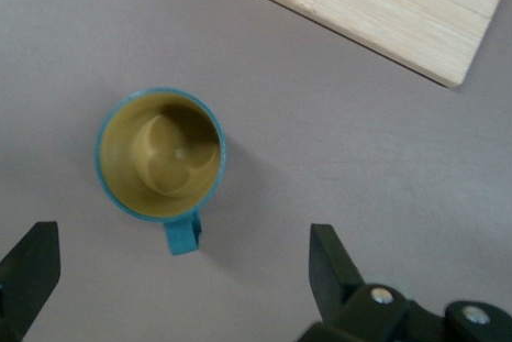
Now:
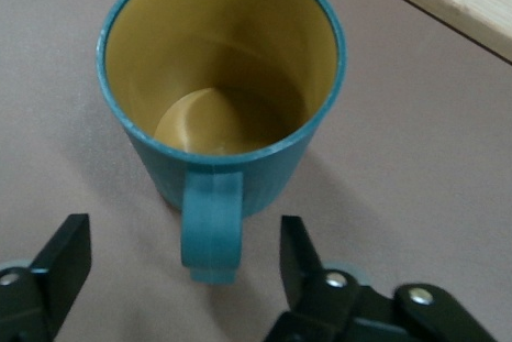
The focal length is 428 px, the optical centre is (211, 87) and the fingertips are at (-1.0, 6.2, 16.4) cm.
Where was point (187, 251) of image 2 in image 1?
[172, 253]
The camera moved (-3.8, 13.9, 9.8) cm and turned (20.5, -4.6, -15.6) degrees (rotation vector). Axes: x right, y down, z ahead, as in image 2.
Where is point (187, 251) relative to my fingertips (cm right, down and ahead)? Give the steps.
In image 1: (172, 253)
Lens distortion: small
Corrected for the turn = (172, 253) rotated by (-20.5, 4.6, 15.6) degrees = (124, 445)
Shift in y = 445 − 251 = 194 px
Pixels from centre = 445 − 87 = 358 px
Depth = (focal length × move down − pixels from centre × move ahead) ÷ shift = (428 × 13.9 − 358 × 9.8) ÷ 194 = (5949.2 − 3508.4) ÷ 194 = 2440.8 ÷ 194 = 12.6 cm
Right of the camera = (x − centre x) × depth ÷ focal length = (187 − 211) × 12.6 ÷ 428 = -0.7 cm
Down from the camera = (y − centre y) × depth ÷ focal length = (251 − 87) × 12.6 ÷ 428 = 4.8 cm
Offset = (right, down, depth) − fingertips = (-0.7, 4.8, 12.6) − (-1.0, 6.2, 16.4) = (0.3, -1.4, -3.8) cm
If I closed now, would that point be between the fingertips? maybe
